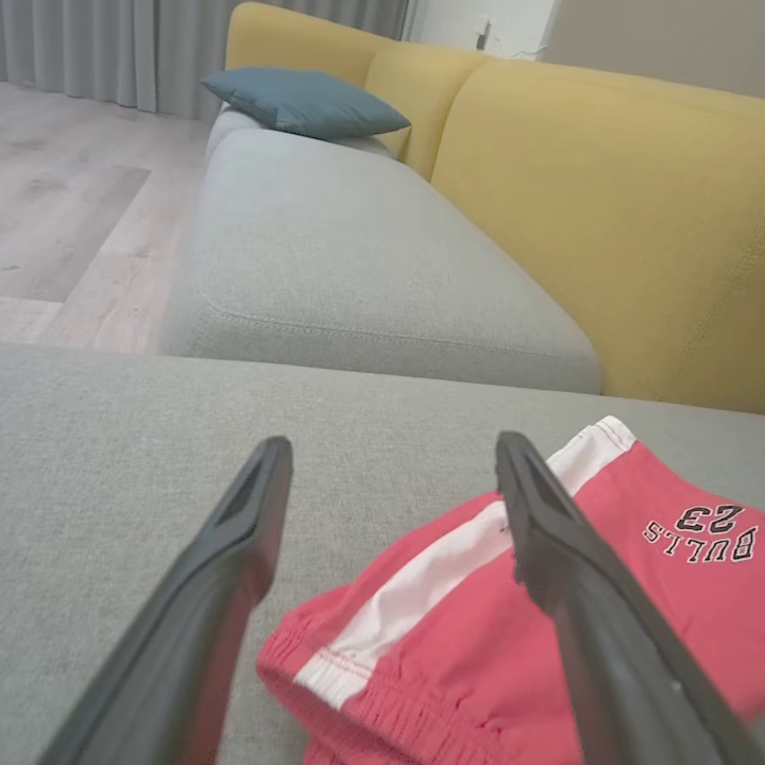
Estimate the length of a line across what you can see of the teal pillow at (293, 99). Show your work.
True size ≈ 65.8 cm
Edges: (203, 82), (410, 123)
Apparent size = √((410 − 203)² + (123 − 82)²) = 211 px
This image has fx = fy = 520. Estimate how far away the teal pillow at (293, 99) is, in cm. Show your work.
Depth = focal length × true size / apparent size = 520 × 65.8 / 211 = 162.2 cm
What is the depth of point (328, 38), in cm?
237.8
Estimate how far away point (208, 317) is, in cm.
55.8
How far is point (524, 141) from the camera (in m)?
1.055
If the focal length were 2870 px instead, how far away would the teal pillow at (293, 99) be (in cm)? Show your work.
Depth = focal length × true size / apparent size = 2870 × 65.8 / 211 = 895.0 cm
